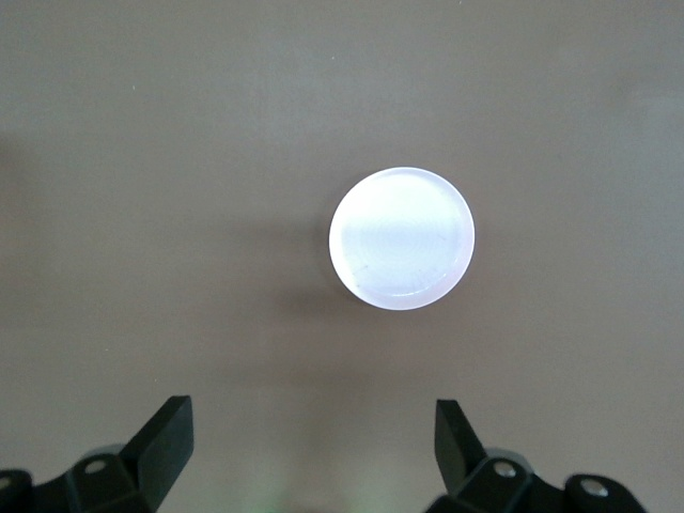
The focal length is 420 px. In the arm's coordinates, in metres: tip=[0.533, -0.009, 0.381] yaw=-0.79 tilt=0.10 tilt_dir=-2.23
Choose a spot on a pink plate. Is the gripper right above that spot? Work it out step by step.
Pink plate: at (401, 238)
Where the gripper would land: (328, 242)
Gap right in the picture ≈ 0.094 m
Gap up in the picture ≈ 0.000 m
Picture right, in the arm's axes = (cos(yaw), sin(yaw)) = (cos(-0.79), sin(-0.79)) = (0.704, -0.710)
Picture up, in the arm's axes = (-sin(yaw), cos(yaw)) = (0.710, 0.704)
Move = gap right × picture right + gap up × picture up = 0.094 × (0.704, -0.710) + 0.000 × (0.710, 0.704) = (0.066, -0.067) m
New position = tip + move = (0.533, -0.009) + (0.066, -0.067) = (0.599, -0.076) m
Length of the move = √(0.066² + (-0.067)²) = 0.094 m
Lined up (within 0.02 m)? 0.094 ≥ 0.02, so no
